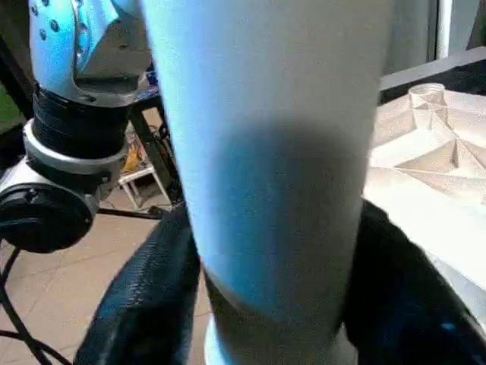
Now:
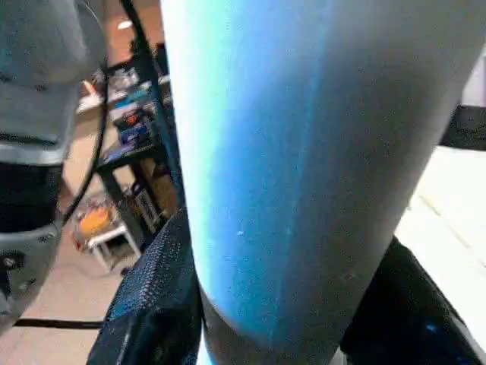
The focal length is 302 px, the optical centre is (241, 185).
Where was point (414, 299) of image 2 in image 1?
on the gripper
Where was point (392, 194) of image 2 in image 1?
on the gripper
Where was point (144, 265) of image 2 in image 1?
on the gripper
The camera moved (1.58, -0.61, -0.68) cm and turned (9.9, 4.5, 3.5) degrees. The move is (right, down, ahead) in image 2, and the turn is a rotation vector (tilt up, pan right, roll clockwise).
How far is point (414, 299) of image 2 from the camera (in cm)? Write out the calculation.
Match in image 1: it moves with the camera, so can't triangulate
Estimated depth ≈ 6.3 cm
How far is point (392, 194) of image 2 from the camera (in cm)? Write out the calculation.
Match in image 1: it moves with the camera, so can't triangulate
Estimated depth ≈ 5.2 cm
